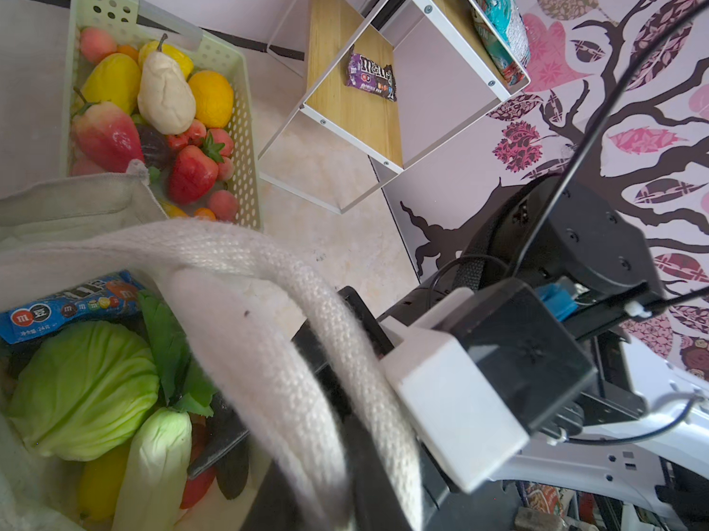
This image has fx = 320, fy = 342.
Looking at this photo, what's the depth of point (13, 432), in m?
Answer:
0.208 metres
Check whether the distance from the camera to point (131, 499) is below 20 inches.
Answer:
yes
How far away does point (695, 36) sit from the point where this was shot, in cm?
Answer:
47.9 centimetres
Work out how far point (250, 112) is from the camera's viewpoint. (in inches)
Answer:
17.5 inches
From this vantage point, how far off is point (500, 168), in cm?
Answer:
66.9 centimetres
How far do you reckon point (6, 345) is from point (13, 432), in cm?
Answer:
5.9 centimetres
